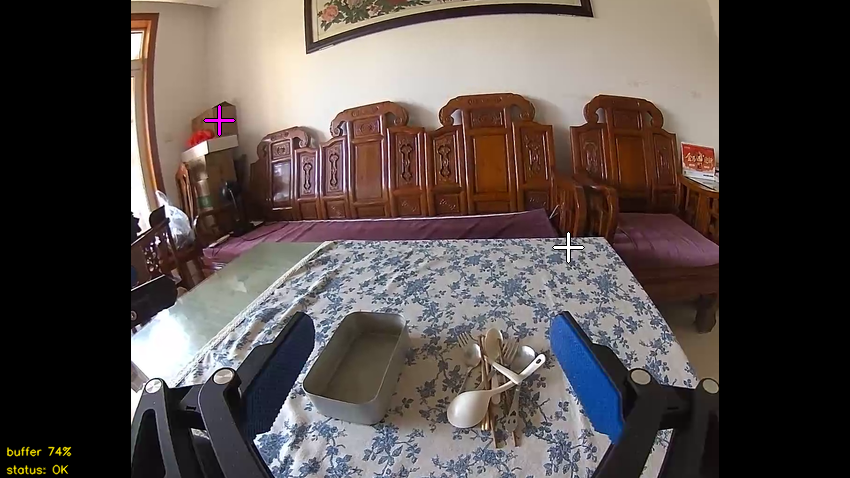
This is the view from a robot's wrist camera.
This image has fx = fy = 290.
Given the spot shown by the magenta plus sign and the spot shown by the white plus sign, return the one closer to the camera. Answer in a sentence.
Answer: Between the spot shown by the magenta plus sign and the spot shown by the white plus sign, the one that comes first in depth is the spot shown by the white plus sign.
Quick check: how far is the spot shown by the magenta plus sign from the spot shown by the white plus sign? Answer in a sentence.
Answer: The spot shown by the white plus sign lies at a distance from the spot shown by the magenta plus sign of about 244.4 centimetres.
